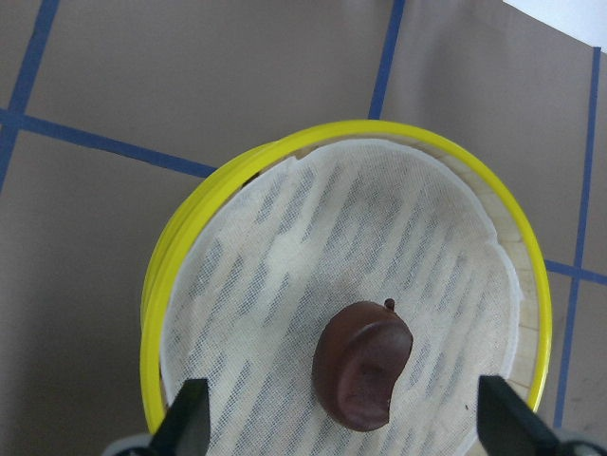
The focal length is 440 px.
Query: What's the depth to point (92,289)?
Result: 29.1 centimeters.
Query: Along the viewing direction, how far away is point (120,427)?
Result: 29.0 centimeters.
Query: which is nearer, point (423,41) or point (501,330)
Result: Point (501,330).
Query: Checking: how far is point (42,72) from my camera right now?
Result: 28.9 centimeters.
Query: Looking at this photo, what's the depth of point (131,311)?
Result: 29.7 centimeters.
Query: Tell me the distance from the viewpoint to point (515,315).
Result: 26.8 centimeters.
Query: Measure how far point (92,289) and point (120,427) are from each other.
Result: 9.3 centimeters.
